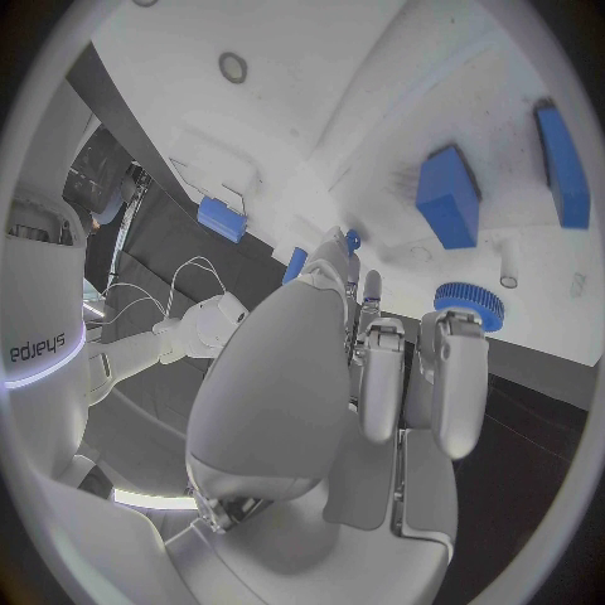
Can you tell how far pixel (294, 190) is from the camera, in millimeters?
112 millimeters
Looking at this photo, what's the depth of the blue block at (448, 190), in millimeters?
32 millimeters
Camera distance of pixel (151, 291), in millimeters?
886 millimeters
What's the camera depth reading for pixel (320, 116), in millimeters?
46 millimeters
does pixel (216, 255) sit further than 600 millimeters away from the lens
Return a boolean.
True
